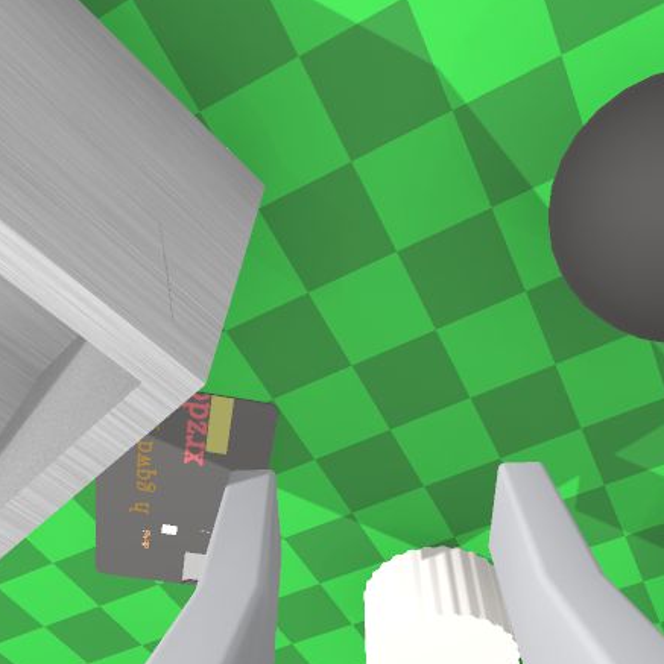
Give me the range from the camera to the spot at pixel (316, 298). 0.188m
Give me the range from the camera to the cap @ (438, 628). 0.215m
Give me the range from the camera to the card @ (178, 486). 0.222m
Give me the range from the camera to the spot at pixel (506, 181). 0.171m
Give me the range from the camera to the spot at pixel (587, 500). 0.224m
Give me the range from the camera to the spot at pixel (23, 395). 0.187m
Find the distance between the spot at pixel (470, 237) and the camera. 0.178m
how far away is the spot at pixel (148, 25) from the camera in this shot 0.155m
